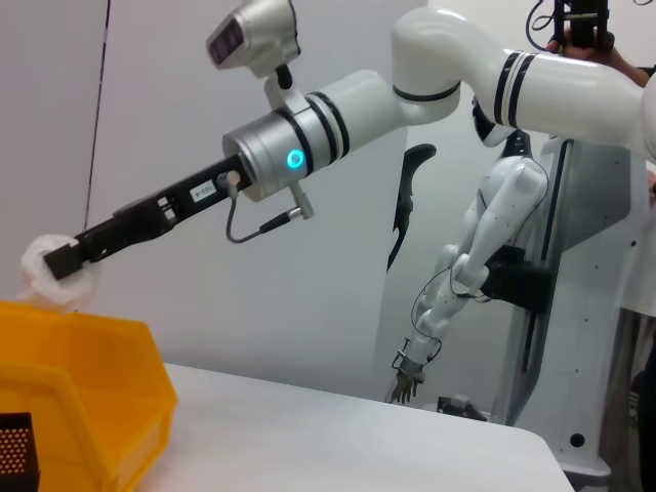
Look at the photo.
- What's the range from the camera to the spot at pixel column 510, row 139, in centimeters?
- Somewhere near 196.2 centimeters.
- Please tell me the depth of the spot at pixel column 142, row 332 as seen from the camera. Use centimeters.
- It's 50.7 centimeters away.
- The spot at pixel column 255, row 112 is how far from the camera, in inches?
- About 31.6 inches.
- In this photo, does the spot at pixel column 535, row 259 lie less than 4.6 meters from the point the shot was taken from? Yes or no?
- yes
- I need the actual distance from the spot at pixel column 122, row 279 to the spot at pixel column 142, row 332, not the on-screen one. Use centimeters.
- Roughly 33.8 centimeters.
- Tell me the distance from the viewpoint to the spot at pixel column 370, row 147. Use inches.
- Roughly 31.7 inches.
